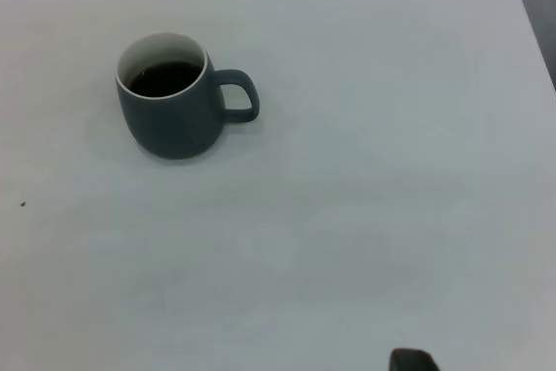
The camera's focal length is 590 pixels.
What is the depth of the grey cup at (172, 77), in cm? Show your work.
Actual span ≈ 11.6 cm
Edges: (146, 36), (214, 142)
Span in pixels = √((214 - 146)² + (142 - 36)²) = 126 px
Distance = focal length · actual span / span in pixels = 590 · 11.6 / 126 = 54.3 cm
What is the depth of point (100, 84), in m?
0.629
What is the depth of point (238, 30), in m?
0.662
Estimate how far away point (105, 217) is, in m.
0.548
